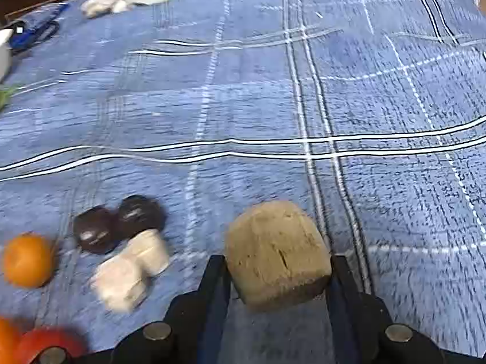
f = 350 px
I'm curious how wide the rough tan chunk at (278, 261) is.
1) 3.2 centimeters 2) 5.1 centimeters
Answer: 1
